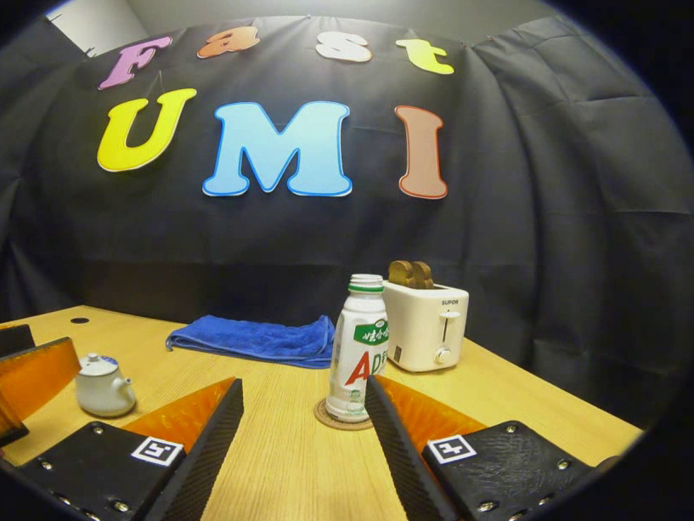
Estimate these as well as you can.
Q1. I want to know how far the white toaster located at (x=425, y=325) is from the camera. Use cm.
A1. 41.2

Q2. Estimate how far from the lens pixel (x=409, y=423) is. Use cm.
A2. 9.3

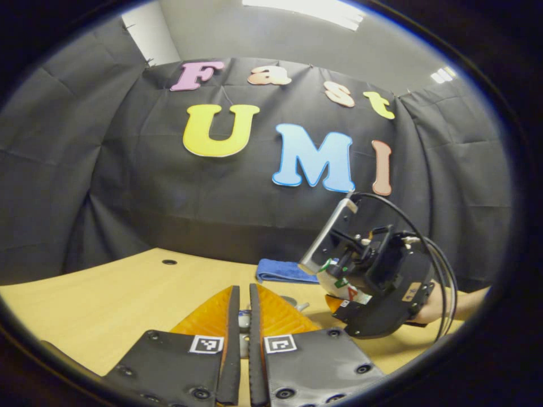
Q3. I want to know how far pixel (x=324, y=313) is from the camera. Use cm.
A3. 35.0

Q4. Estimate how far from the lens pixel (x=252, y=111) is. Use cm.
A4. 78.1

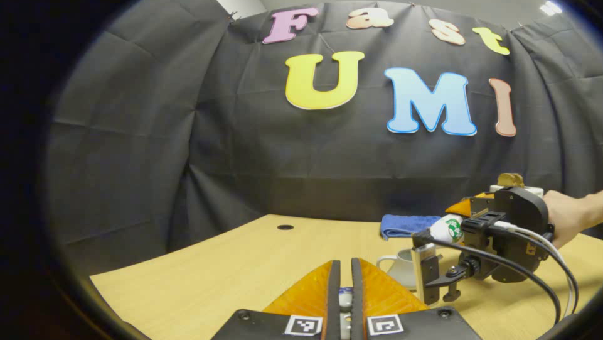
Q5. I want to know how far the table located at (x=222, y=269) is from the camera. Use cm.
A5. 36.6

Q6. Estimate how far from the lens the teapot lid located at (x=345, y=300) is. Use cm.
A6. 7.6

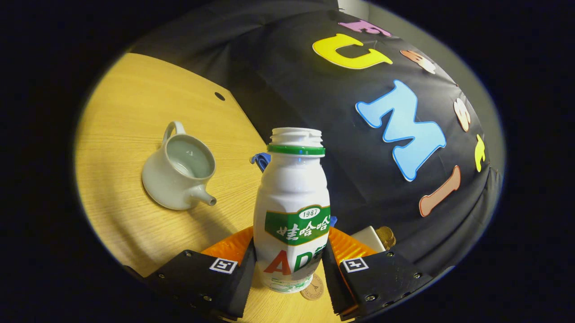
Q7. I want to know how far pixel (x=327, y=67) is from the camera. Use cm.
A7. 39.8

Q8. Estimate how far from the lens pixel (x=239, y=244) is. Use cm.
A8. 9.4

